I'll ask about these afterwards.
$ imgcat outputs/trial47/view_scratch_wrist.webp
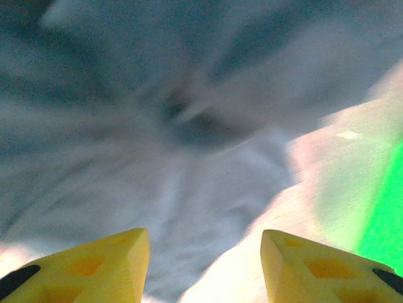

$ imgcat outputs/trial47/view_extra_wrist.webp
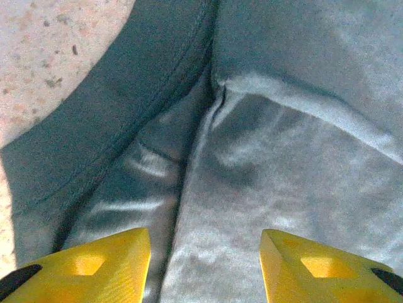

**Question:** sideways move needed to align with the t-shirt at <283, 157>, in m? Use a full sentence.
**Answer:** The horizontal offset in the image from the tool tip to the t-shirt at <283, 157> is 0.039 meters to the right.

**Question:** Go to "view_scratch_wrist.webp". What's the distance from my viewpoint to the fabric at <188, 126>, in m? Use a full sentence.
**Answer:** The camera is separated from the fabric at <188, 126> by 0.185 meters.

